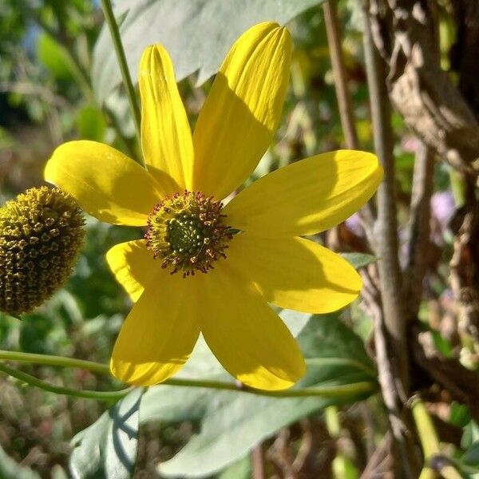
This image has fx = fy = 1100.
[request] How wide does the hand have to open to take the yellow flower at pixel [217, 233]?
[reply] 6.6cm
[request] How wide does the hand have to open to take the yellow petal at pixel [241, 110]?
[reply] 1.4cm
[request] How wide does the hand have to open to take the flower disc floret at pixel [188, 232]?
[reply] 1.7cm
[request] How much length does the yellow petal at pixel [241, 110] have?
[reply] About 3.4cm, I think.
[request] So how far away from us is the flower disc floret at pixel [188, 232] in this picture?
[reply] Approximately 23.6cm.
